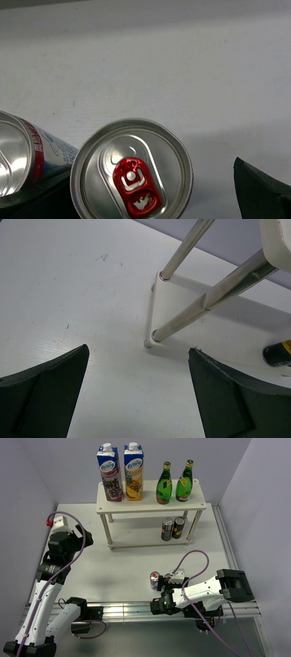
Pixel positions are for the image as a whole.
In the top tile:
### how far is the hand from the slim can at pixel column 5, row 153 at the finger tips
[A] 30.4 centimetres [B] 16.2 centimetres [C] 57.1 centimetres [D] 8.6 centimetres
[D]

